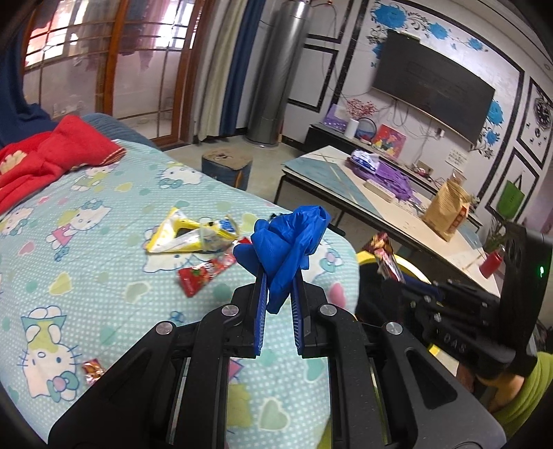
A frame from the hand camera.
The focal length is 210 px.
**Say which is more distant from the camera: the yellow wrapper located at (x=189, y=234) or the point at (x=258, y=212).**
the point at (x=258, y=212)

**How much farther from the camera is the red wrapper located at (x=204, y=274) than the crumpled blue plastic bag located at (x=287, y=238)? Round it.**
9 cm

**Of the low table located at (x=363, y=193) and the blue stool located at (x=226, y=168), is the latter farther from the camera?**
yep

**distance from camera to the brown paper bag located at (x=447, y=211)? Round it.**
73 cm

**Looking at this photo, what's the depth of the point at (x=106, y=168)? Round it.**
34 cm

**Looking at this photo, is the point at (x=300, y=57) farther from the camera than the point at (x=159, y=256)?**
yep

